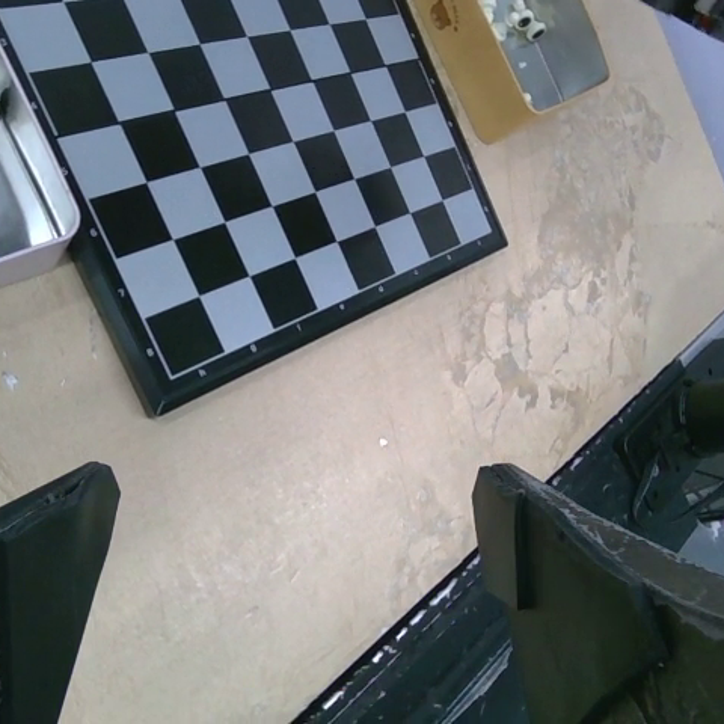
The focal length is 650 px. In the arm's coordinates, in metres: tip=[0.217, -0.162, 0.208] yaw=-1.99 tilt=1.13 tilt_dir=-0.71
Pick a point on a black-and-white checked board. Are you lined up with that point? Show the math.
Black-and-white checked board: at (276, 184)
Going straight down, the gripper lands at: (110, 494)
Offset right in the image ≈ 0.074 m
Offset up in the image ≈ 0.174 m
Image right, in the arm's axes = (cos(yaw), sin(yaw)) = (cos(-1.99), sin(-1.99)) = (-0.407, -0.913)
Image up, in the arm's axes = (-sin(yaw), cos(yaw)) = (0.913, -0.407)
Move = offset right × image right + offset up × image up = 0.074 × (-0.407, -0.913) + 0.174 × (0.913, -0.407) = (0.129, -0.138) m
Goal = tip + move = (0.217, -0.162) + (0.129, -0.138) = (0.346, -0.300) m
Length of the move = √(0.129² + (-0.138)²) = 0.189 m
Lined up (within 0.02 m)? 0.189 ≥ 0.02, so no
